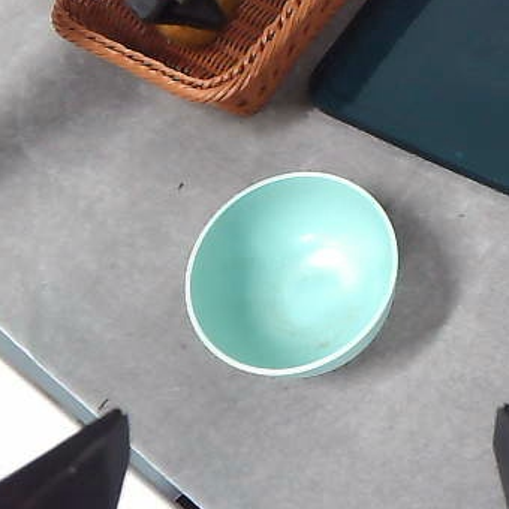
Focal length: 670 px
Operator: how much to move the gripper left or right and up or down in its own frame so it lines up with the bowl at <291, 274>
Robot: 1.3 centimeters to the left / 8.3 centimeters down
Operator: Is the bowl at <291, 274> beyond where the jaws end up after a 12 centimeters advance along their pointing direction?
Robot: yes
